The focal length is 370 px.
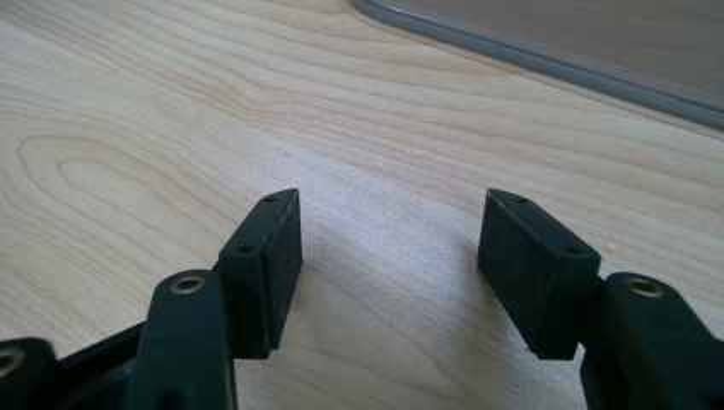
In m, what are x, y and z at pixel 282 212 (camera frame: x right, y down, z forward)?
(-0.017, 0.002, 0.079)

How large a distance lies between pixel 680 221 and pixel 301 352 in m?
0.12

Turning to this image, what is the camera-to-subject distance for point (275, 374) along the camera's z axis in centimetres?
9.4

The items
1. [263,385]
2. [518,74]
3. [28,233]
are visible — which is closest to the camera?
[263,385]

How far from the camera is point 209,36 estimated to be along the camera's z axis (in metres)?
0.16

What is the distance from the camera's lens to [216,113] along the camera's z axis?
0.461ft

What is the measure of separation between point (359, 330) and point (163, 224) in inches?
2.77

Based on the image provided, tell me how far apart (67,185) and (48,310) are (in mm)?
44

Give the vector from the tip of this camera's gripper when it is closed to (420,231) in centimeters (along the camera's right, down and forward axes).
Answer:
(0.9, 0.2, 0.1)

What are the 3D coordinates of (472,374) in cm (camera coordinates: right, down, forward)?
(2.8, 4.3, 9.3)

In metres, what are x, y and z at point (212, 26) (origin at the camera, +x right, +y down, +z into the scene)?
(-0.068, -0.081, 0.168)

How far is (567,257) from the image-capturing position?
65mm

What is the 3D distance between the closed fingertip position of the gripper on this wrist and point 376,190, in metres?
0.01

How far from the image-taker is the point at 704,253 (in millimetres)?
106

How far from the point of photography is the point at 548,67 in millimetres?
145

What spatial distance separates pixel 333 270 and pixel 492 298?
0.04 m

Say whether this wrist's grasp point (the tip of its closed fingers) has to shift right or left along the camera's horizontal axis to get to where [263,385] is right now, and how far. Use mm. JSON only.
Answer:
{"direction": "left", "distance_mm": 33}

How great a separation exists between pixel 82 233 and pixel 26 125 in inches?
2.40

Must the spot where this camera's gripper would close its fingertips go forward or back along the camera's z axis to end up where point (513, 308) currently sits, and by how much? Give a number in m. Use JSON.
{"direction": "back", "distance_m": 0.034}

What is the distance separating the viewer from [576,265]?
65 mm

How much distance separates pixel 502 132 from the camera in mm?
131

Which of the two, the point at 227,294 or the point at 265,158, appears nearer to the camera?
the point at 227,294

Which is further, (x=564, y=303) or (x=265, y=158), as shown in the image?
(x=265, y=158)

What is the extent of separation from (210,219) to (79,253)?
40 mm

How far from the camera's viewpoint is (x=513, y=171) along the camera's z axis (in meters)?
0.12

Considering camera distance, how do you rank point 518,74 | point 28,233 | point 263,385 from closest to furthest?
point 263,385
point 28,233
point 518,74

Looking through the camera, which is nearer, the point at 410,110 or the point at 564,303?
the point at 564,303
